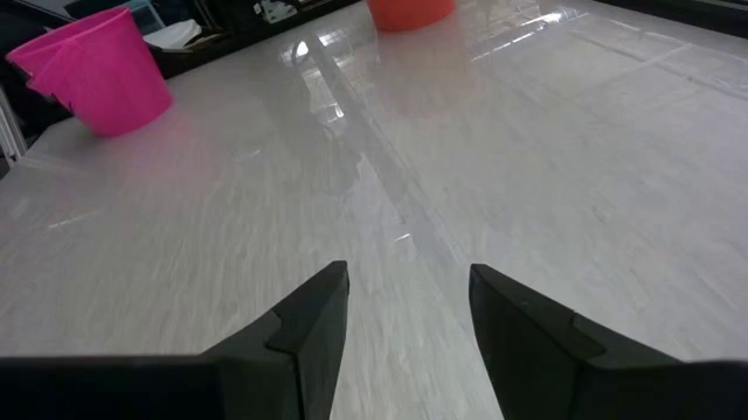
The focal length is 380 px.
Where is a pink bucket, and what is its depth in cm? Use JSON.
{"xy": [89, 64], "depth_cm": 42.0}
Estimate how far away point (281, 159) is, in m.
0.340
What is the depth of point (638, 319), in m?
0.164
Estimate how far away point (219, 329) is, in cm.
22.2
